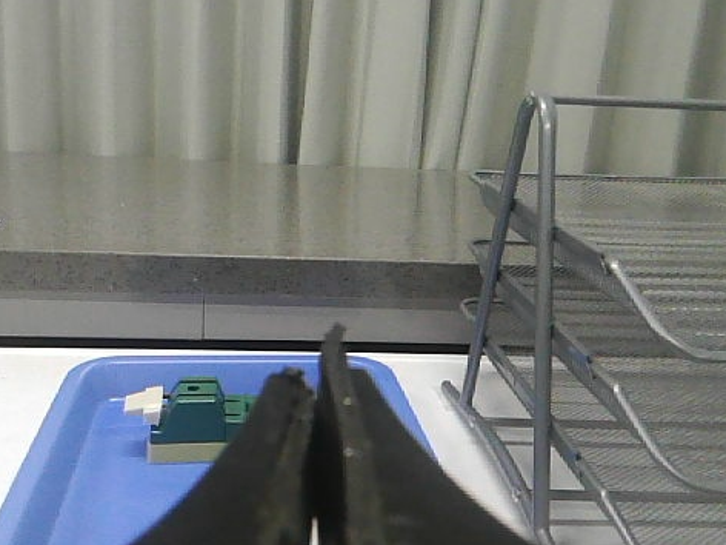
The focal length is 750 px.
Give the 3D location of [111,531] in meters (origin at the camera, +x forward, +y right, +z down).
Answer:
(0.453, -0.151, 0.155)

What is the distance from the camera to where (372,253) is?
0.754 meters

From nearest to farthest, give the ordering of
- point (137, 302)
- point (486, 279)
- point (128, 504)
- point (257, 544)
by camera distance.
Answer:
point (257, 544) < point (128, 504) < point (486, 279) < point (137, 302)

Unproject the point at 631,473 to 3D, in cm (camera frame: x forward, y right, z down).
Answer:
(54.0, 18.3, 13.7)

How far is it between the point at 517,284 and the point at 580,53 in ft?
3.129

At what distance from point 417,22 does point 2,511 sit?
3.575ft

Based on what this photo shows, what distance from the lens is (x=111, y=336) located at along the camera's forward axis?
2.370 feet

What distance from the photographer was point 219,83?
1311 millimetres

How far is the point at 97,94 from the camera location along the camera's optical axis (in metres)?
1.268

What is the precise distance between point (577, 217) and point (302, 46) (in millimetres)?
807

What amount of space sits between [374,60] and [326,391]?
1260mm

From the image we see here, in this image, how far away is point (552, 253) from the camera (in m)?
0.462

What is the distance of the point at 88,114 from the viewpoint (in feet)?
4.212

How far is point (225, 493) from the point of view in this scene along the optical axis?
84 millimetres

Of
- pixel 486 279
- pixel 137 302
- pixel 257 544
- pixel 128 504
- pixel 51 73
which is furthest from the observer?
pixel 51 73

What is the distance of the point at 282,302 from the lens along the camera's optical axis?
2.399 feet

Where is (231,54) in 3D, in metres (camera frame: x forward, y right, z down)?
(1.306, -0.231, -0.383)

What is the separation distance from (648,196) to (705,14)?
2.893 ft

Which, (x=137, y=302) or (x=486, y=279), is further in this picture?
(x=137, y=302)

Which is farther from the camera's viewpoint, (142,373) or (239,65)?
(239,65)

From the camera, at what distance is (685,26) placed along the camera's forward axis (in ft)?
4.504

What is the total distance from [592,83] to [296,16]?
54.2cm

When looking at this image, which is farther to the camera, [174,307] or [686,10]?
[686,10]
